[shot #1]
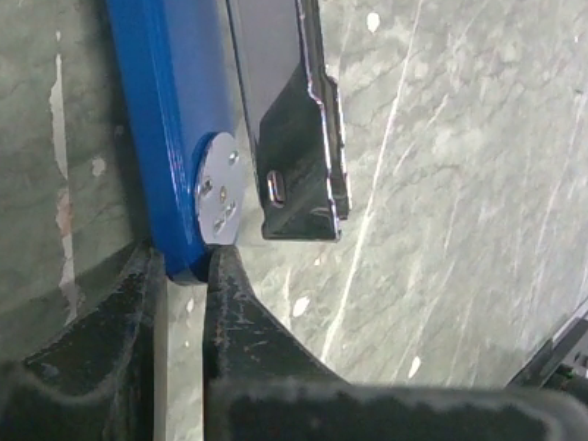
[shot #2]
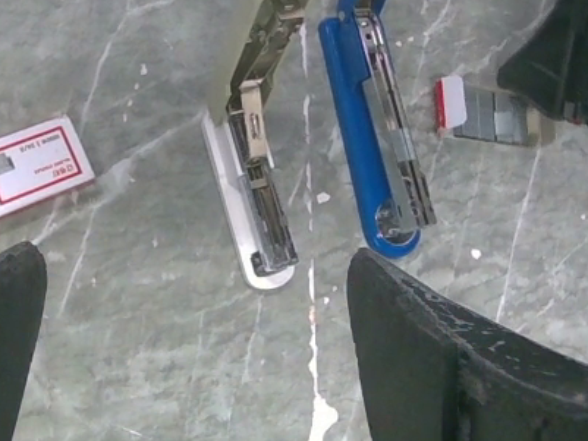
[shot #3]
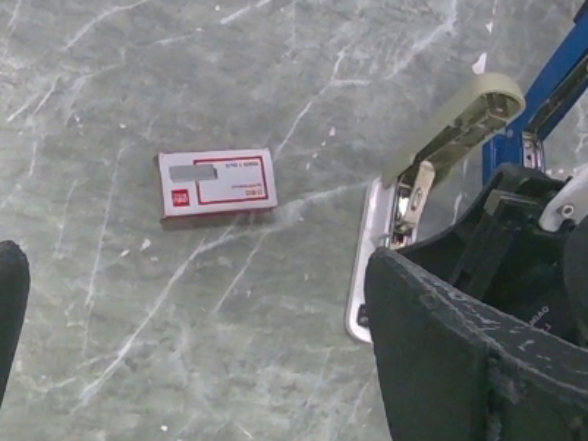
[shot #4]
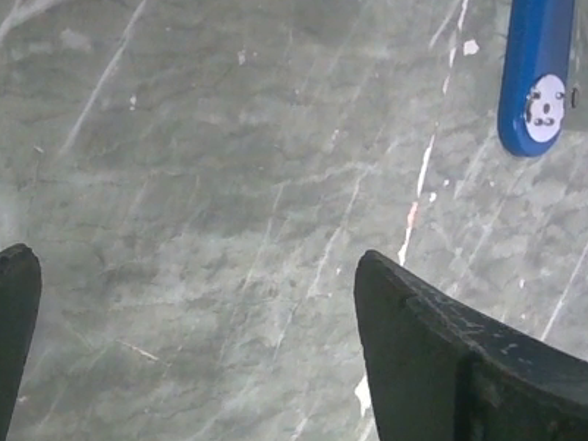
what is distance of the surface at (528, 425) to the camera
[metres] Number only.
0.070
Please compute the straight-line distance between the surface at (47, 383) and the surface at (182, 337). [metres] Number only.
0.044
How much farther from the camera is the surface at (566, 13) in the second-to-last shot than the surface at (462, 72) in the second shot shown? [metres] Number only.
0.081
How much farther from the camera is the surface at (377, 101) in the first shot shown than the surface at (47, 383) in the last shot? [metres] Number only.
0.039
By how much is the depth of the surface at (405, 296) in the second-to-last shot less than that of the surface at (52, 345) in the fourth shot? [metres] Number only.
0.056
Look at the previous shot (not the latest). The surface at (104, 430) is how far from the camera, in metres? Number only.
0.337
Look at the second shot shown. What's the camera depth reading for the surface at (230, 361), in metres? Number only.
0.347
